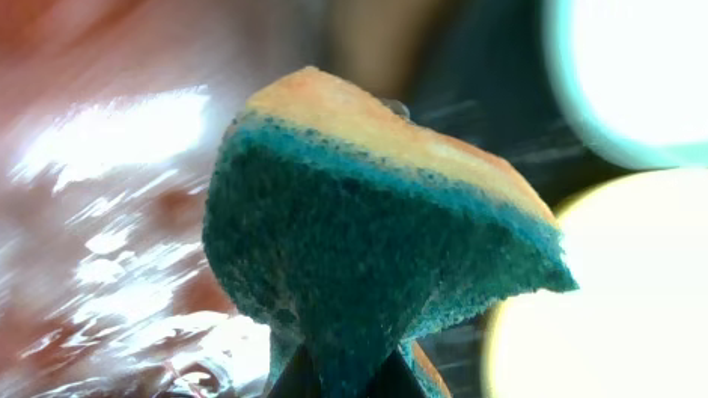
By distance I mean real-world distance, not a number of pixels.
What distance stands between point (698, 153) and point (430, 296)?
264 millimetres

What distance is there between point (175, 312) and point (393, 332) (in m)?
0.163

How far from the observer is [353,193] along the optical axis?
75mm

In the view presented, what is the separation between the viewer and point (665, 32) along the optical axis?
24.6 centimetres

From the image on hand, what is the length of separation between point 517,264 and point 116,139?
167mm

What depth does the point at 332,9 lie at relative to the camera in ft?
0.680

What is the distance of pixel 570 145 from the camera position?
253 mm

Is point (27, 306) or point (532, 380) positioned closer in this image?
point (27, 306)

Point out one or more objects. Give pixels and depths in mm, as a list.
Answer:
- teal sponge (372, 254): 77 mm

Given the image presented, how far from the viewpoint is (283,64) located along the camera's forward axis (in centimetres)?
20.5

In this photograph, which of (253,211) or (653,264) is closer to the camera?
(253,211)

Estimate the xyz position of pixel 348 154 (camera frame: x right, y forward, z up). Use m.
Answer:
(-0.001, 0.077, 0.007)

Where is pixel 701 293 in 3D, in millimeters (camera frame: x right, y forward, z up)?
(211, 298, -57)

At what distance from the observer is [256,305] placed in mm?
95

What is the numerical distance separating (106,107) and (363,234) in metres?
0.156

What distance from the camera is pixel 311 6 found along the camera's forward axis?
0.204 m

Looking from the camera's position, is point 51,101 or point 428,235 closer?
point 428,235

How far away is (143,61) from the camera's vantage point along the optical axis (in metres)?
0.189
